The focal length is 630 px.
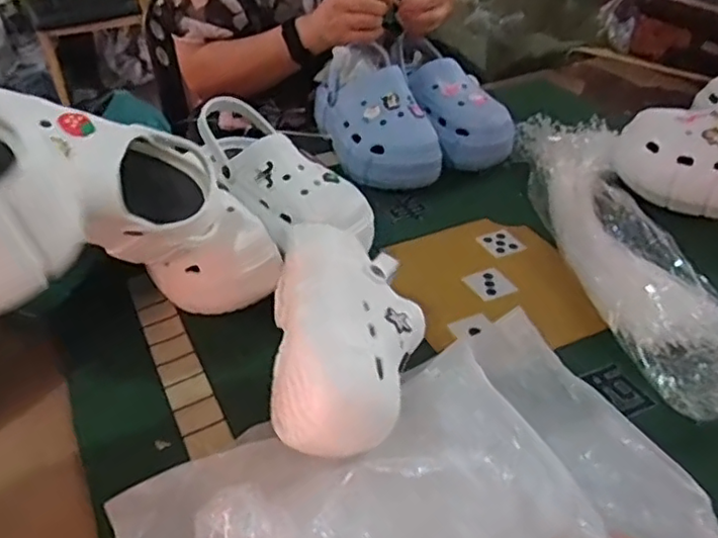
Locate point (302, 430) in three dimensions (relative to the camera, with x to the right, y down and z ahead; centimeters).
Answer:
(-4.0, 11.6, 44.2)

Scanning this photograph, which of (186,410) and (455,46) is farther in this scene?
(455,46)

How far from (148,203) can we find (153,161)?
0.056 meters

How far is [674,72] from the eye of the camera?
1.271 meters

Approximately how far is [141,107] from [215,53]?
41.7 cm

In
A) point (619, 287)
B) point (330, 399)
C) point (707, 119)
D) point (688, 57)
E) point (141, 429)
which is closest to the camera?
point (330, 399)

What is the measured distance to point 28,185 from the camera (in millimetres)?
325

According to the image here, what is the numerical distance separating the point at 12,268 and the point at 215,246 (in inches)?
10.32

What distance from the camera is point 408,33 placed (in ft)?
3.161

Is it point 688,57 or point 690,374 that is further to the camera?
point 688,57

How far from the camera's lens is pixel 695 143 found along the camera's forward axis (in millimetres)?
789

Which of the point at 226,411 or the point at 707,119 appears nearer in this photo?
the point at 226,411

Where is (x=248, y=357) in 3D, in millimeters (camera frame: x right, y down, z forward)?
(-104, 83, 578)

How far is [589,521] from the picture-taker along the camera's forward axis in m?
0.441

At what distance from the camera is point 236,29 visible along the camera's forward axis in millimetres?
1029

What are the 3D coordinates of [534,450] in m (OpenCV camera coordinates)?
(0.135, 0.140, 0.484)

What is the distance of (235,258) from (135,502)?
0.786 feet

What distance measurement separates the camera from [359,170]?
2.779 feet

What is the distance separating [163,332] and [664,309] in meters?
0.485

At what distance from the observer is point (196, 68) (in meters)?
1.021

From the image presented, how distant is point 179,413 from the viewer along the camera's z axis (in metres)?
0.543

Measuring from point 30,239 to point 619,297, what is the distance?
0.534 meters

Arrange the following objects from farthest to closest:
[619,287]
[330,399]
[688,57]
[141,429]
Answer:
[688,57] → [619,287] → [141,429] → [330,399]
